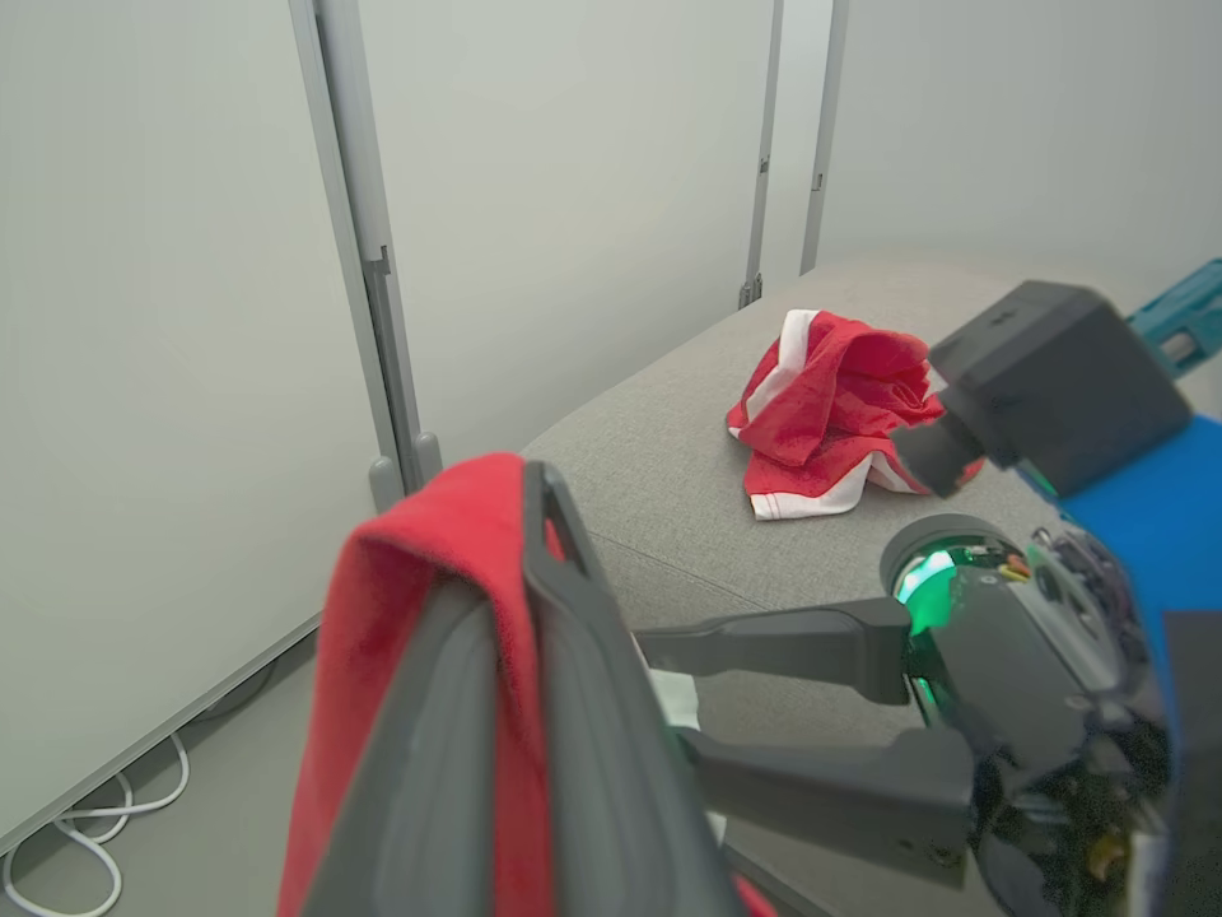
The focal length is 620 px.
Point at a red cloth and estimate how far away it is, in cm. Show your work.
Position in the image: (835, 390)
Edge pixels: (809, 310), (856, 503)
Size in the image = sqrt((856 - 809)^2 + (503 - 310)^2) = 199 px
Real size ≈ 14.4 cm
Distance = focal length * real size / size in the image = 620 * 14.4 / 199 = 44.9 cm
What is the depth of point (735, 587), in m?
0.425
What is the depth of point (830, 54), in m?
1.199
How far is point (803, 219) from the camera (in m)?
1.385
